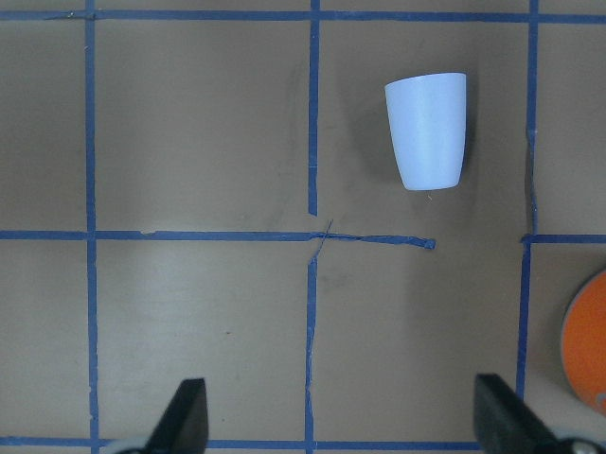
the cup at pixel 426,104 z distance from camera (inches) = 16.3
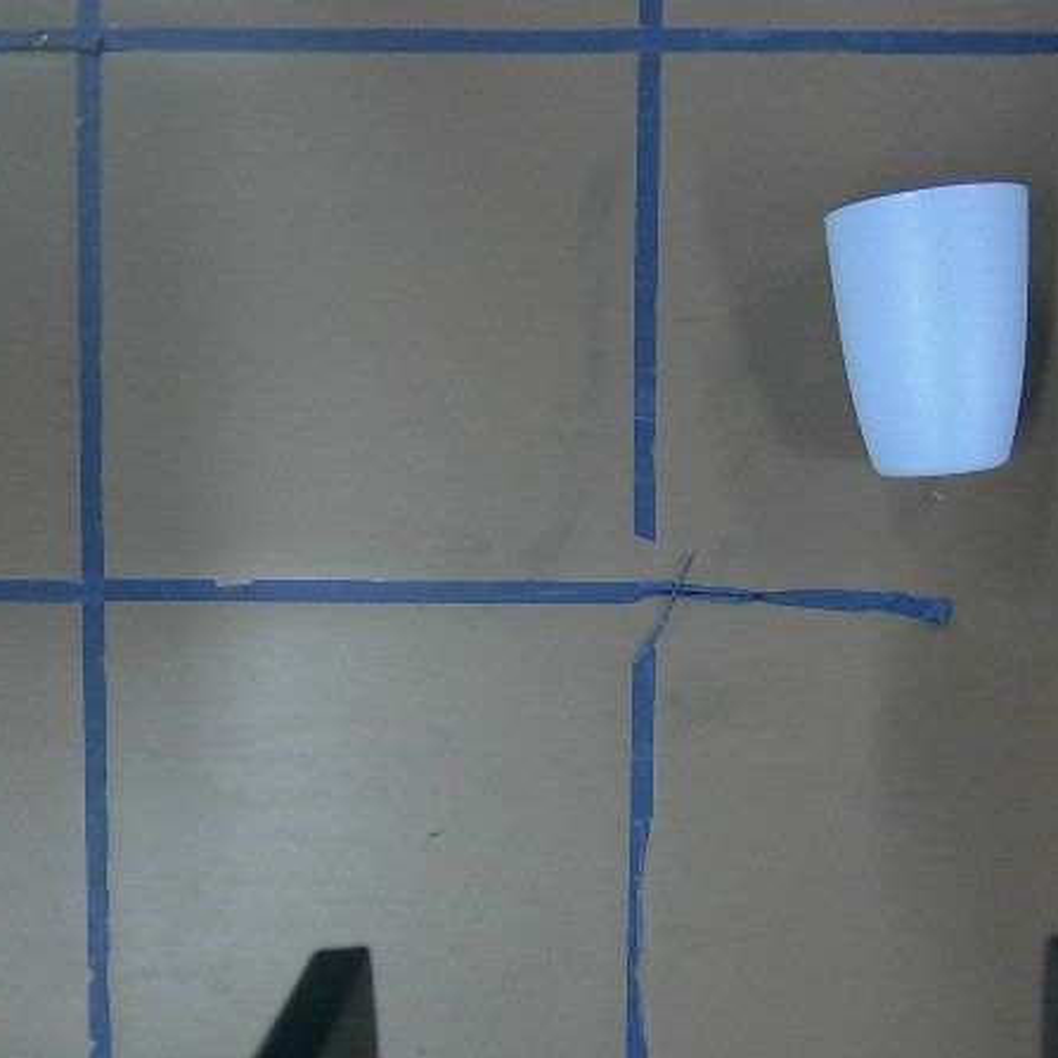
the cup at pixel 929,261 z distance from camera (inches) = 16.3
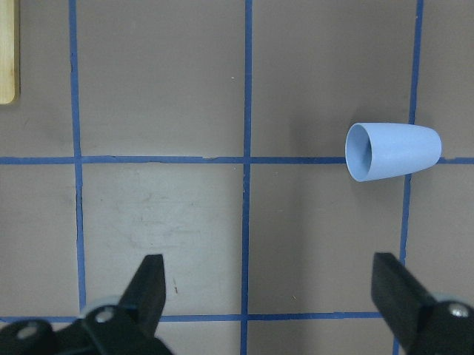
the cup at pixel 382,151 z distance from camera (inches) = 16.7
